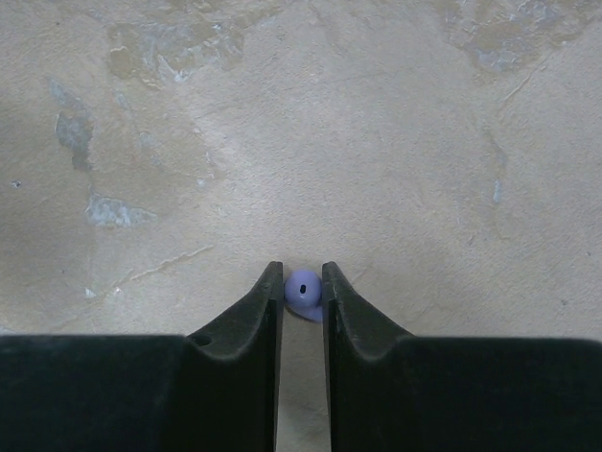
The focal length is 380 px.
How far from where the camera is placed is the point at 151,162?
15.7cm

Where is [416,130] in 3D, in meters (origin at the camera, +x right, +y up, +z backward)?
(0.048, 0.040, -0.157)

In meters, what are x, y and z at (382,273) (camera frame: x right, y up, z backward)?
(0.034, -0.020, -0.154)

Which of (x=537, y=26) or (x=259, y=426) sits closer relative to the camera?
(x=259, y=426)

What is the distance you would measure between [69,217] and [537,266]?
0.20m

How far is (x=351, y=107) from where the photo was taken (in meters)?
0.16

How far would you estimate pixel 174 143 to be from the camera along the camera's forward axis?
6.19 inches

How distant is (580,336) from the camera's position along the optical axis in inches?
5.98

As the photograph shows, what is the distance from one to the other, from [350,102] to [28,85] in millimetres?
136

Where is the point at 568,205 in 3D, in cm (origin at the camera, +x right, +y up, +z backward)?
(11.3, 0.8, -15.5)

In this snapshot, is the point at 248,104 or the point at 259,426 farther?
the point at 248,104

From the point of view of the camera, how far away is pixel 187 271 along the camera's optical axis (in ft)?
0.51

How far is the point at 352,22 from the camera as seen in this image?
0.524 feet

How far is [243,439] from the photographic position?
2.56 inches

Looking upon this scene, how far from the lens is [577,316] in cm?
15.2

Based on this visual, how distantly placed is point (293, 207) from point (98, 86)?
97 millimetres

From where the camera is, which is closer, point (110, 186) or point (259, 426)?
point (259, 426)

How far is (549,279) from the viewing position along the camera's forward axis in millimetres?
153

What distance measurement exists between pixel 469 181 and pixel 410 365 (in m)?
0.14

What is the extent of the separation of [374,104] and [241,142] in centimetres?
5.8

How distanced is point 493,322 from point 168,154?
0.15m
